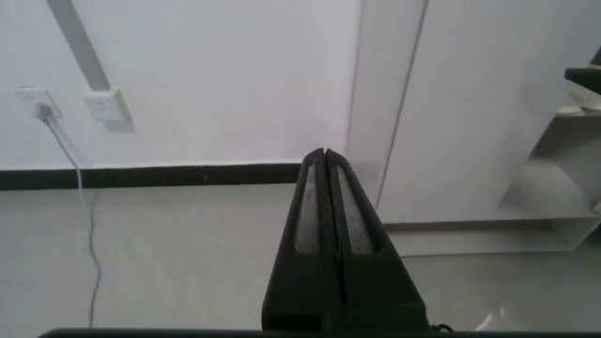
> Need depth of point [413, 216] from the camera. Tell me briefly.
About 0.503 m from the camera.
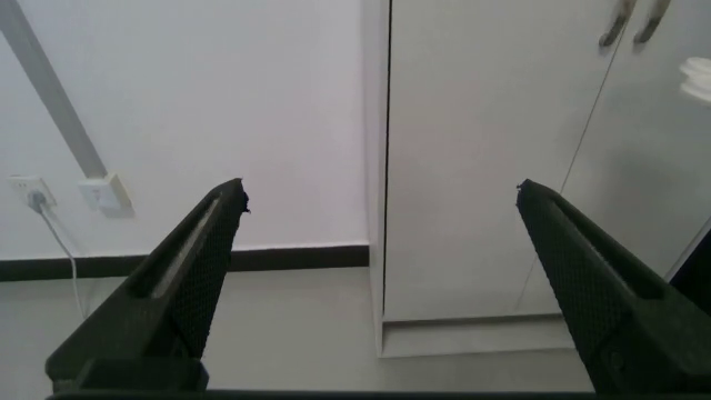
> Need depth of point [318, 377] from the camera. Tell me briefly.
About 0.595 m from the camera.
